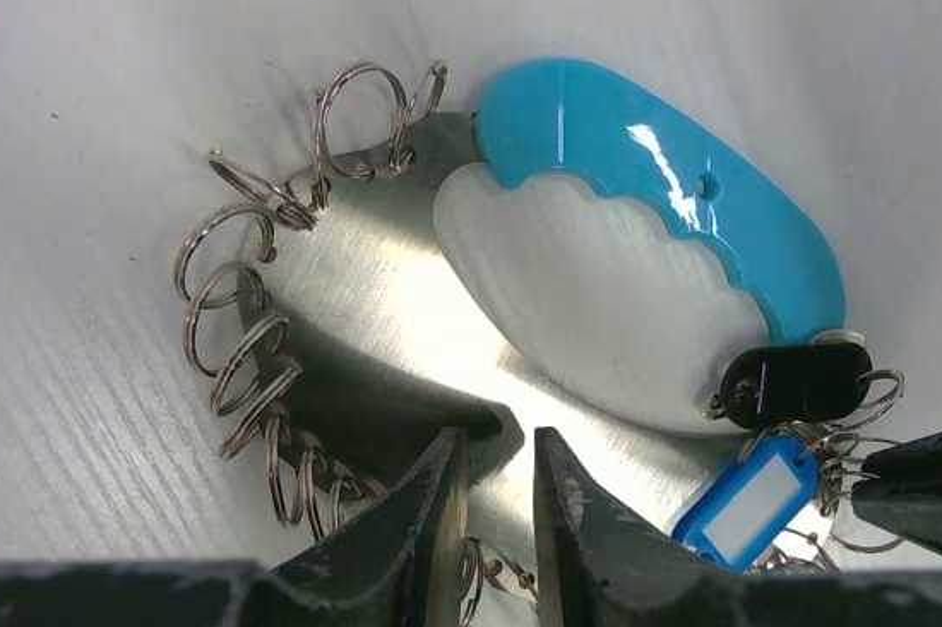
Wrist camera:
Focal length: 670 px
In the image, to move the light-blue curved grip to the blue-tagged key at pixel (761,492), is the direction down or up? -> down
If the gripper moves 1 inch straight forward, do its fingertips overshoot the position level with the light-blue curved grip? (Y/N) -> N
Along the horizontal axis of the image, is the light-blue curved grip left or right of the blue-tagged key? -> left
